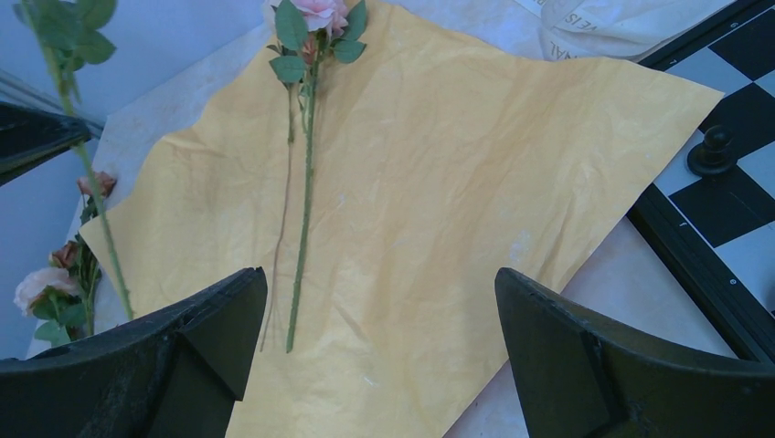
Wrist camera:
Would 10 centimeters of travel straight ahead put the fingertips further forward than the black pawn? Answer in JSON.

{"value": true}

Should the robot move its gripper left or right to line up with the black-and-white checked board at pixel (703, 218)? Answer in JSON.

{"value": "right"}

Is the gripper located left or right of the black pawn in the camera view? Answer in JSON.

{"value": "left"}

